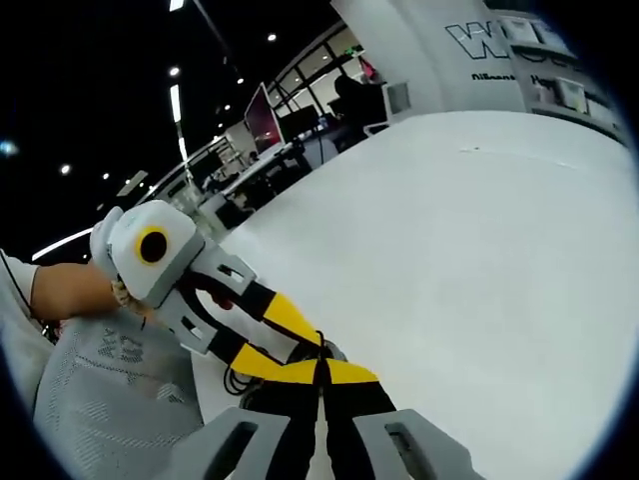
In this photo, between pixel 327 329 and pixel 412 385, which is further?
pixel 327 329

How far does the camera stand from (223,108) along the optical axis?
3206 millimetres

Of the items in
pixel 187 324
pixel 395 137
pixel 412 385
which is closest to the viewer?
pixel 412 385

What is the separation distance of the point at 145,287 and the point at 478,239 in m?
0.27

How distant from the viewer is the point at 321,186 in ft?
1.55

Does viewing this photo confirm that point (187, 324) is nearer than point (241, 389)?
Yes

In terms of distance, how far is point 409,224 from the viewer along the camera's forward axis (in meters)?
0.23

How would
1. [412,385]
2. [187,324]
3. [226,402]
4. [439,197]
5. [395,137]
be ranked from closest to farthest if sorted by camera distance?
[412,385] < [187,324] < [226,402] < [439,197] < [395,137]

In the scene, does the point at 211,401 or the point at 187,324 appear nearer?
the point at 187,324

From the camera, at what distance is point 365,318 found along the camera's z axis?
0.16 m

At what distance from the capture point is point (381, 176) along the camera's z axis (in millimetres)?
363

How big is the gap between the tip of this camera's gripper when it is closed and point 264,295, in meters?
0.06

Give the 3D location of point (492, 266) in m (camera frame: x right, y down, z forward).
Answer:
(0.141, 0.010, 0.133)

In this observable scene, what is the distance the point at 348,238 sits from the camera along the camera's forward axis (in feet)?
0.85

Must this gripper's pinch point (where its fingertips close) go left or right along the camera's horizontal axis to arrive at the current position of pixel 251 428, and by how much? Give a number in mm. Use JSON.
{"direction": "left", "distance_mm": 26}

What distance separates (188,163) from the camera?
3962 millimetres

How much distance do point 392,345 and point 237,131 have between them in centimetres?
546.5

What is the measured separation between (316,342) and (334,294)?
7.3 cm

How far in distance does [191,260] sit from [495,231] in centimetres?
27.2

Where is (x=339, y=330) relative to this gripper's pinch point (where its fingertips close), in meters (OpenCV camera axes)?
(0.011, 0.001, 0.040)

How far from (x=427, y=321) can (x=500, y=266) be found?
0.08m

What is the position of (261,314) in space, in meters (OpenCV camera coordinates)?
(-0.041, 0.041, 0.135)

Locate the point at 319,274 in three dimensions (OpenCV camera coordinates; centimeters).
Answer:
(-0.2, 2.2, 23.3)

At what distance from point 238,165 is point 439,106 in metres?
3.74

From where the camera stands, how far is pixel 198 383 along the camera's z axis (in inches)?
7.08

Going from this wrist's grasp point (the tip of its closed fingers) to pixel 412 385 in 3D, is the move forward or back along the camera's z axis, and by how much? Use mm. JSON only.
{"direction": "back", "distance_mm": 20}

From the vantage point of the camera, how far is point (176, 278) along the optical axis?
0.13 m
